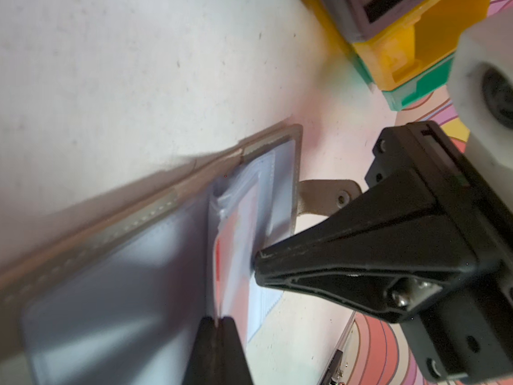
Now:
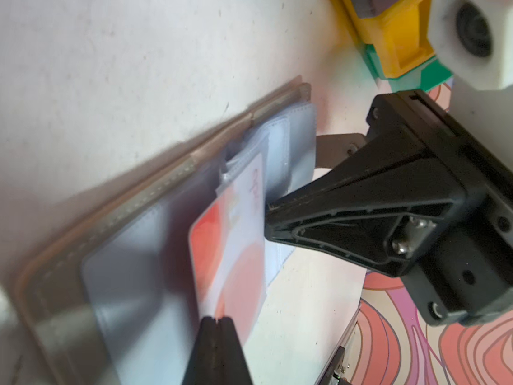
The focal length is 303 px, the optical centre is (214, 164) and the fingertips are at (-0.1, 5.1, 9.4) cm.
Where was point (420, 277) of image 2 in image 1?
[420, 329]
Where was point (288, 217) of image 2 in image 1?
[280, 268]
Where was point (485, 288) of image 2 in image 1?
[490, 361]
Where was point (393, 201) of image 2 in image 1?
[394, 263]
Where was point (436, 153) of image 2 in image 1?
[446, 208]
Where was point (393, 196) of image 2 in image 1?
[395, 258]
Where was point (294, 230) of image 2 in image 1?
[287, 279]
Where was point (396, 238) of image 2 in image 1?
[397, 289]
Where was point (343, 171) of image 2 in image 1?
[342, 221]
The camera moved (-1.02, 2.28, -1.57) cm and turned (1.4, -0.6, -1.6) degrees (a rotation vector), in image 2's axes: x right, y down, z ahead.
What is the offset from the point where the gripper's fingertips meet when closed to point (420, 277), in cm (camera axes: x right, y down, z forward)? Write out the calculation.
In image 1: (420, 329)
Lens distortion: small
Corrected for the turn = (420, 329) rotated by (-1.4, 0.6, 1.6) degrees = (423, 346)
Disparity in y = 346 - 277 = 69 px
Pixels from centre = 346 - 164 = 182 px
Depth = (focal length · move down - pixels from centre · move ahead) / disparity = (303 · 2.28 - 182 · (-1.57)) / 69 = (690.84 - (-285.74)) / 69 = 976.58 / 69 = 14.2 cm
Right of the camera ≈ 9.7 cm
Down from the camera ≈ 4.9 cm
From the fingertips = (right, down, depth) - fingertips = (9.7, 4.9, 14.2) - (-0.1, 5.1, 9.4) = (9.8, -0.2, 4.8) cm
Between the fingers? no
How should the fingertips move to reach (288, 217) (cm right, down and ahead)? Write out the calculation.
In image 1: (280, 268)
Lens distortion: small
Corrected for the turn = (280, 268) rotated by (-1.4, 0.6, 1.6) degrees = (281, 278)
Disparity in y = 278 - 217 = 61 px
Pixels from centre = 278 - 164 = 114 px
Depth = (focal length · move down - pixels from centre · move ahead) / disparity = (303 · 2.28 - 114 · (-1.57)) / 61 = (690.84 - (-178.98)) / 61 = 869.82 / 61 = 14.3 cm
Right of the camera ≈ 3.5 cm
Down from the camera ≈ 2.3 cm
From the fingertips = (right, down, depth) - fingertips = (3.5, 2.3, 14.3) - (-0.1, 5.1, 9.4) = (3.6, -2.8, 4.9) cm
Between the fingers? no
